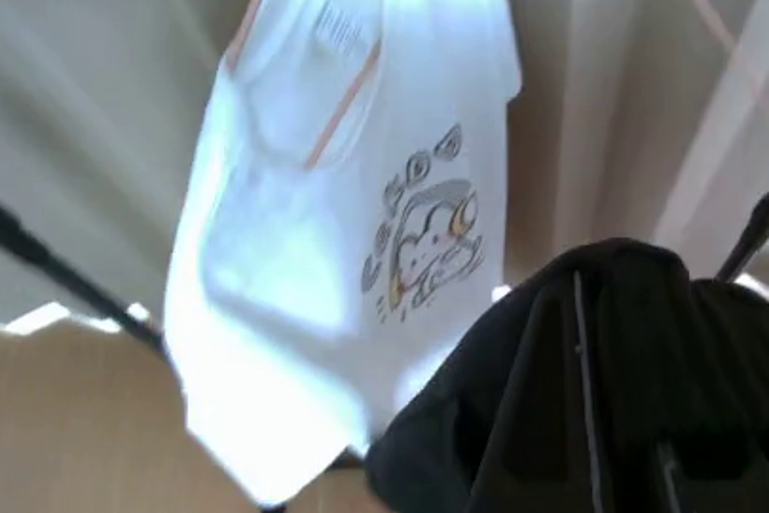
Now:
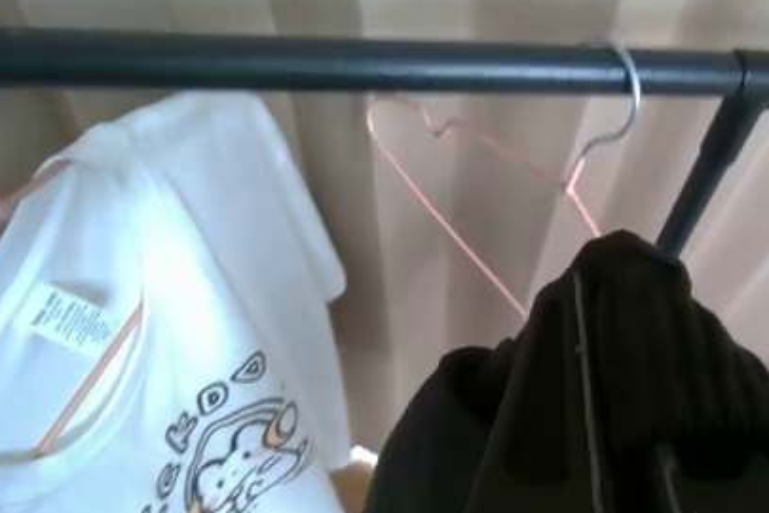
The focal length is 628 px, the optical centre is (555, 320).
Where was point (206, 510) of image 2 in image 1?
[402, 285]
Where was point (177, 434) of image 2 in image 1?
[391, 196]
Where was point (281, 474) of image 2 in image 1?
[458, 269]
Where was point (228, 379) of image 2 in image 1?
[432, 149]
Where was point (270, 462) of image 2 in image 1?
[450, 254]
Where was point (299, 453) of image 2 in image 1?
[474, 248]
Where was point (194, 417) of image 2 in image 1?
[402, 184]
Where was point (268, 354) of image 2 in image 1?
[464, 132]
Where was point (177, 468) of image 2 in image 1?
[388, 231]
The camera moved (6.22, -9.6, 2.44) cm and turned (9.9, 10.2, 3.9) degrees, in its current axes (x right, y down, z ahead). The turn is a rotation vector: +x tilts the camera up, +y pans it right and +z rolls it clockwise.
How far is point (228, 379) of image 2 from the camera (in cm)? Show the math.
Same point in image 1: (432, 149)
Lens distortion: small
With the camera's turn undone = (432, 149) rotated by (-9.9, -10.2, -3.9) degrees = (308, 268)
Shift in y = 268 - 379 = -111 px
Pixels from centre = 268 - 320 = -52 px
Depth = (focal length * move down - pixels from centre * move ahead) / shift = (628 * (-9.6) - (-52) * 2.44) / (-111) = (-6028.8 - (-126.88)) / (-111) = -5901.92 / (-111) = 53.2 cm
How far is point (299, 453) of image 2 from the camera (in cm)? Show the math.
Same point in image 1: (474, 248)
Lens distortion: small
With the camera's turn undone = (474, 248) rotated by (-9.9, -10.2, -3.9) degrees = (356, 366)
Shift in y = 366 - 453 = -87 px
Pixels from centre = 366 - 320 = 46 px
Depth = (focal length * move down - pixels from centre * move ahead) / shift = (628 * (-9.6) - 46 * 2.44) / (-87) = (-6028.8 - 112.24) / (-87) = -6141.04 / (-87) = 70.6 cm
